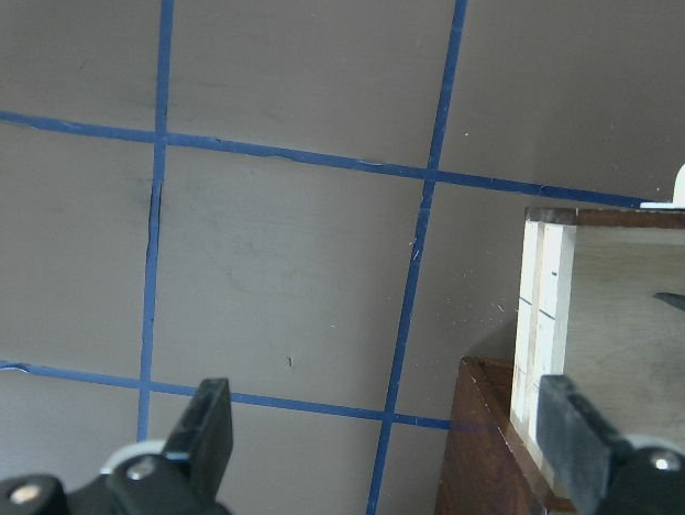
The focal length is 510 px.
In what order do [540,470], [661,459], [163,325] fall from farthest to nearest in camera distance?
[163,325], [540,470], [661,459]

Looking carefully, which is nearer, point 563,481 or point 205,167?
point 563,481

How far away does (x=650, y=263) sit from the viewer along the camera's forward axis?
1.138 feet

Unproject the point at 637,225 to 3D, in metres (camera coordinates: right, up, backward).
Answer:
(0.175, 0.019, -0.303)

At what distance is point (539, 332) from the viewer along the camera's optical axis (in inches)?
13.78

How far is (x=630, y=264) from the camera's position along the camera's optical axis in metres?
0.347

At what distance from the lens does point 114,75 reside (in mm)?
434

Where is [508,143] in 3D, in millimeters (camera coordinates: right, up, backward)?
(145, 99, -446)

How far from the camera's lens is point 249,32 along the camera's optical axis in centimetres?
42.9

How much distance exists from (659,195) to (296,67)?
340 mm

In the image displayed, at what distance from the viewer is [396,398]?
486 mm

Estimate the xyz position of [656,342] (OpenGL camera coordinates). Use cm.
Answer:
(21.9, -5.9, -35.4)

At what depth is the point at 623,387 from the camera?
0.357m

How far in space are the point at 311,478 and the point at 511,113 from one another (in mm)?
388

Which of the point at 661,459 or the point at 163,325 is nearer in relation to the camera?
the point at 661,459

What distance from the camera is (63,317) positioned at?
47.0 centimetres

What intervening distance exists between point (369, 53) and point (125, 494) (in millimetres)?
410

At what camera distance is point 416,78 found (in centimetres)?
43.6

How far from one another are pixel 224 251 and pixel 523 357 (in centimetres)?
26.6

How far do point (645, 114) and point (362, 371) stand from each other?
33.9 centimetres

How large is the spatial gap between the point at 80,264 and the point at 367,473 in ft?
1.100

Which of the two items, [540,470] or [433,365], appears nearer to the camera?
[540,470]

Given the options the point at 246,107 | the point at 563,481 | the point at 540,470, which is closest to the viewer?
the point at 563,481
